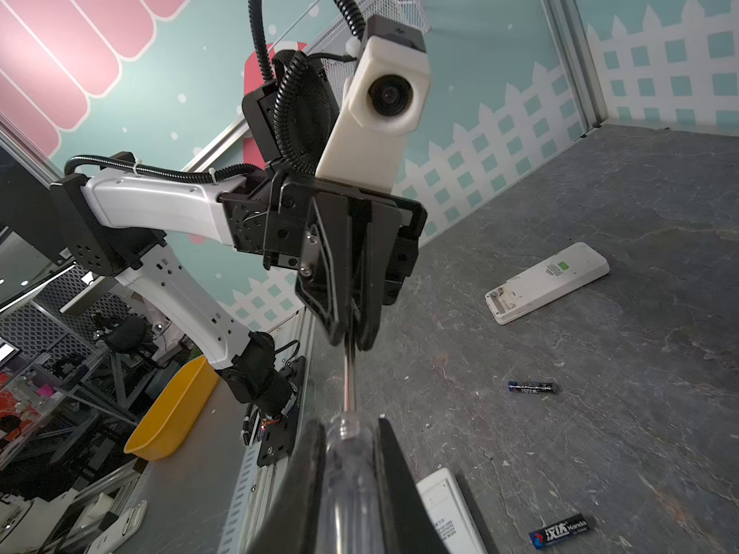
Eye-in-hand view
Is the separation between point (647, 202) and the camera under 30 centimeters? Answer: No.
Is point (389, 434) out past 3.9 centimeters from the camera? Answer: Yes.
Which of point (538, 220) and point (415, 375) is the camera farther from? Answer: Point (538, 220).
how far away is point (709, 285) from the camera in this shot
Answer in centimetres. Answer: About 31.7 centimeters.
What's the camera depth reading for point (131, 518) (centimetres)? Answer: About 59.7 centimeters.
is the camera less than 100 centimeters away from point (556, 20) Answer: Yes.
